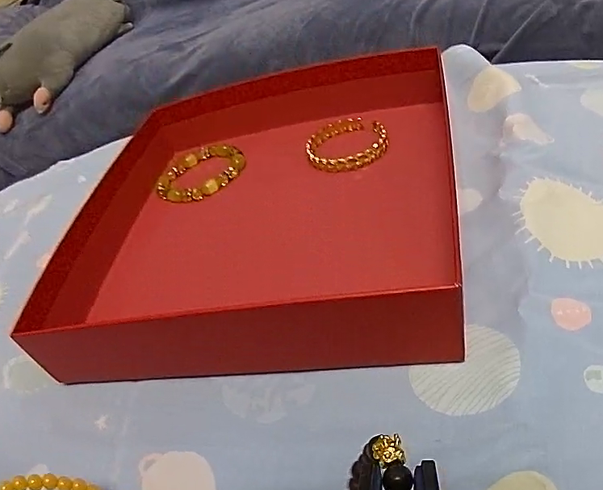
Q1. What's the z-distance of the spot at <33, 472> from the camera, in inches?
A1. 9.3

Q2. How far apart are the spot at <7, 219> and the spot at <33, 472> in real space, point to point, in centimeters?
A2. 35.5

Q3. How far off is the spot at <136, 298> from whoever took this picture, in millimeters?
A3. 306

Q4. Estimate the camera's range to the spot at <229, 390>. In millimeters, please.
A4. 232

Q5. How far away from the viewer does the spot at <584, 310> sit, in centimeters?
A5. 19.9

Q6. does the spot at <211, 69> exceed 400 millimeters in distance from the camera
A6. yes

